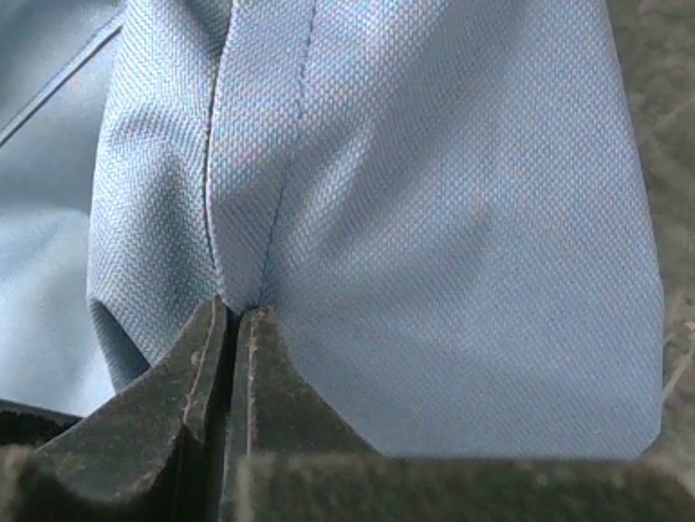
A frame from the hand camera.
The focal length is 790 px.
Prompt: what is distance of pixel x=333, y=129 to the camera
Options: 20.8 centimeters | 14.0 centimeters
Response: 14.0 centimeters

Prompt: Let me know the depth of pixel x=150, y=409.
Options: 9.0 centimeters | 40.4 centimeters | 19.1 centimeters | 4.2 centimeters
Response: 9.0 centimeters

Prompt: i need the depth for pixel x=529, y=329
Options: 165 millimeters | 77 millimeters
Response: 165 millimeters

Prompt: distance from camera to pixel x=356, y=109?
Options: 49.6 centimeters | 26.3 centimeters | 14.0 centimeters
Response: 14.0 centimeters

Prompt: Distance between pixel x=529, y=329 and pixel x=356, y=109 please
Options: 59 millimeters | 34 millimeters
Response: 59 millimeters

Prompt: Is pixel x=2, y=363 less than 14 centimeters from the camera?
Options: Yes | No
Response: No

